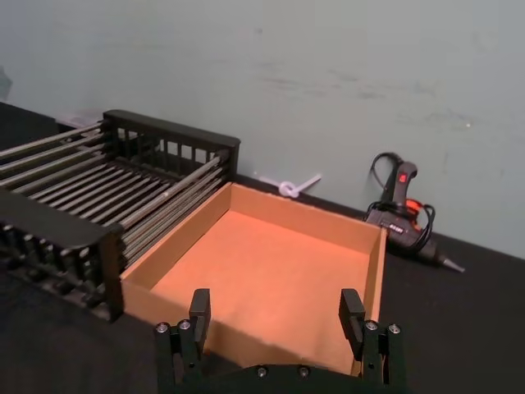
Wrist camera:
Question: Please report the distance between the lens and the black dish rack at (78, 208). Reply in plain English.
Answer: The z-distance from the camera to the black dish rack at (78, 208) is 15.0 inches.

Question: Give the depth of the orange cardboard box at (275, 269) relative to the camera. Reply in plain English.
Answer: The picture puts the orange cardboard box at (275, 269) at a depth of 13.5 inches.

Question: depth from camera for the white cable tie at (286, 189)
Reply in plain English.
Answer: The white cable tie at (286, 189) sits 19.2 inches from the camera.

